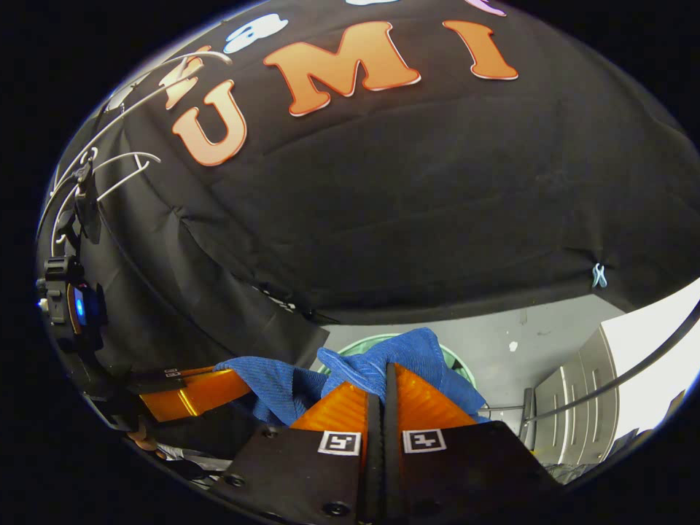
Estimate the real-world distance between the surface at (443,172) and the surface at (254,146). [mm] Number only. 579
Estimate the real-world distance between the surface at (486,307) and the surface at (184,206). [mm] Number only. 1390
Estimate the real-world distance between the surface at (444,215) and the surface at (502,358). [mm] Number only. 757
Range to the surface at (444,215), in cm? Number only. 67.3
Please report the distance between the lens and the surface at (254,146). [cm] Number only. 60.6
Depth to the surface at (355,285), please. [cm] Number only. 98.4
